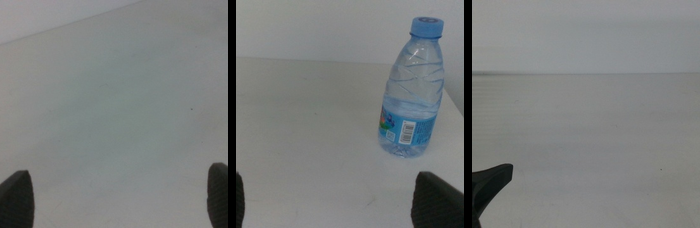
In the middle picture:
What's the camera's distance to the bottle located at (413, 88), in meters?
About 0.318 m.
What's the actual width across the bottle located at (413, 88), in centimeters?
About 6.1 cm.
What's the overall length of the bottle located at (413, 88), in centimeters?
About 16.4 cm.
